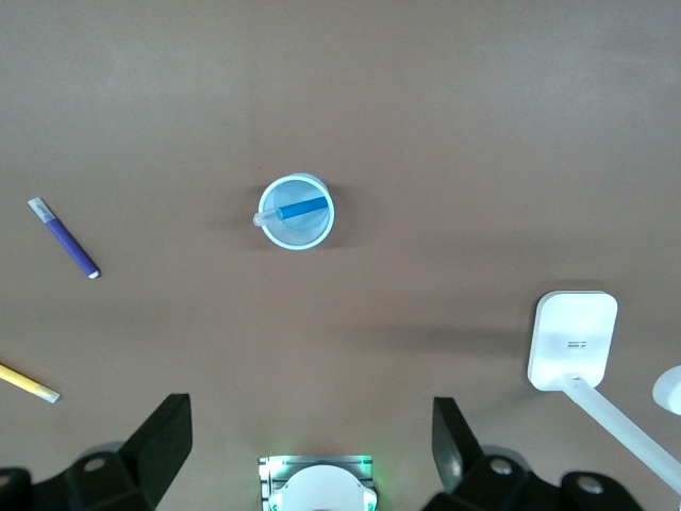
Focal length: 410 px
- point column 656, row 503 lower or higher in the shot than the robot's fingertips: Lower.
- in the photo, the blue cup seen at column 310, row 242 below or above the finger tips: Above.
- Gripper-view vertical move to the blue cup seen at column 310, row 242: Up.
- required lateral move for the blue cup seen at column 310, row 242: Left.
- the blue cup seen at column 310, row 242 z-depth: 516 millimetres.
